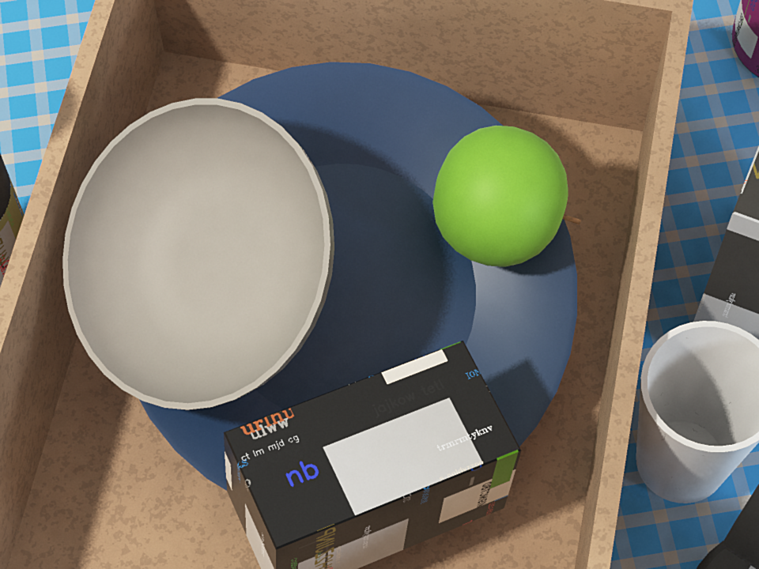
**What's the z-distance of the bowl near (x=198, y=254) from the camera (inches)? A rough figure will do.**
34 in.

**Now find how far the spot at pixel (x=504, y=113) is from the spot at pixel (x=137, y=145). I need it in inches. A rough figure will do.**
10 in.

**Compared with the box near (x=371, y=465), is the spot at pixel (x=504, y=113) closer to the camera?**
No.

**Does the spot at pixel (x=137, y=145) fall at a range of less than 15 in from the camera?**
No.

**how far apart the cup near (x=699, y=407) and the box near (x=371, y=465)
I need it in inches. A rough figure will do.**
8 in.

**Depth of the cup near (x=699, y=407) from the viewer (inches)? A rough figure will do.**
36 in.

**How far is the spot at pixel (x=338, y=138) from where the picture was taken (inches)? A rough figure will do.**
36 in.

